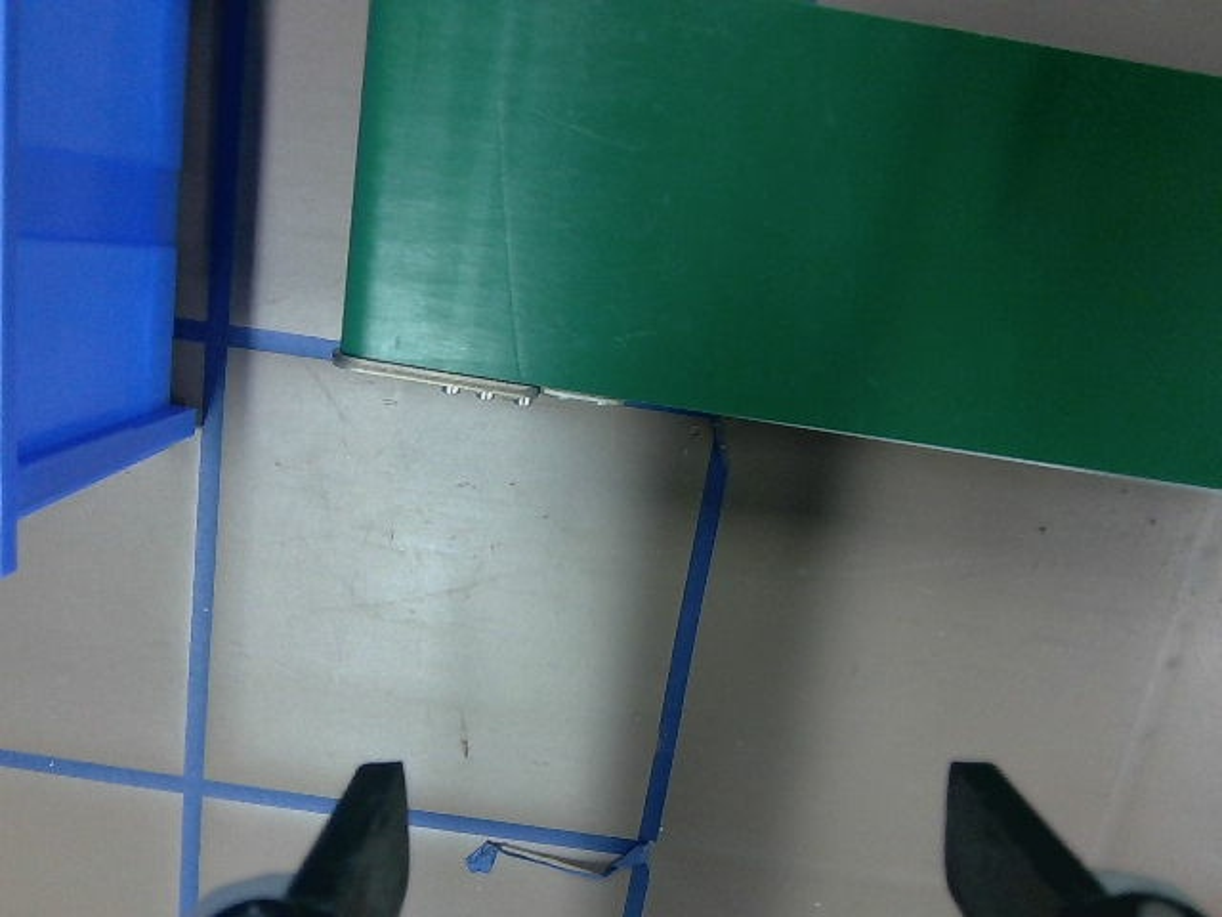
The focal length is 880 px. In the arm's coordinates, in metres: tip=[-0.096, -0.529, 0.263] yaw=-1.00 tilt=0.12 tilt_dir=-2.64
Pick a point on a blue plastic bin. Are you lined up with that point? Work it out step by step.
Blue plastic bin: at (96, 67)
Where the gripper would land: (646, 457)
Offset right in the picture: about -0.196 m
Offset up in the picture: about 0.161 m
Picture right, in the arm's axes = (cos(yaw), sin(yaw)) = (cos(-1.00), sin(-1.00)) = (0.540, -0.841)
Picture up, in the arm's axes = (-sin(yaw), cos(yaw)) = (0.841, 0.540)
Move = offset right * picture right + offset up * picture up = -0.196 * (0.540, -0.841) + 0.161 * (0.841, 0.540) = (0.030, 0.252) m
Target = tip + move = (-0.096, -0.529) + (0.030, 0.252) = (-0.066, -0.277) m
Distance to move = sqrt(0.030^2 + 0.252^2) = 0.254 m
Lined up (within 0.02 m)? 0.254 >= 0.02, so no
